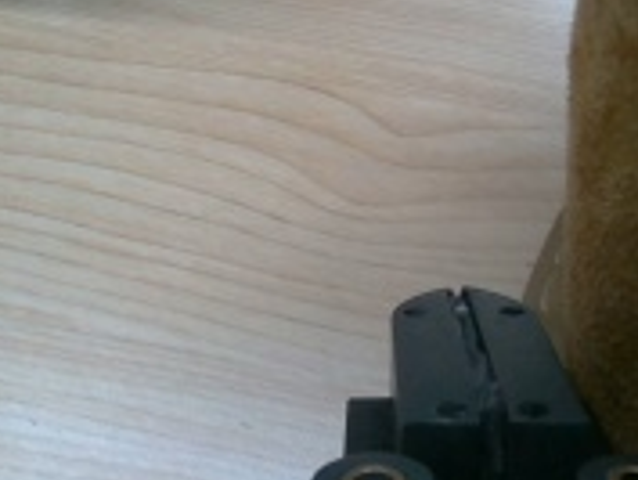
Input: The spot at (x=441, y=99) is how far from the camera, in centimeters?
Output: 20.9
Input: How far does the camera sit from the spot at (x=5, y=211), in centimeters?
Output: 20.2
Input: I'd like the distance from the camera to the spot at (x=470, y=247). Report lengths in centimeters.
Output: 17.7
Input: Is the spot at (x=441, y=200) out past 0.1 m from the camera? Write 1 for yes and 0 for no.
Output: 1
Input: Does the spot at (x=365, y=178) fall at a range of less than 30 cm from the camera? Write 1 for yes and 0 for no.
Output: 1
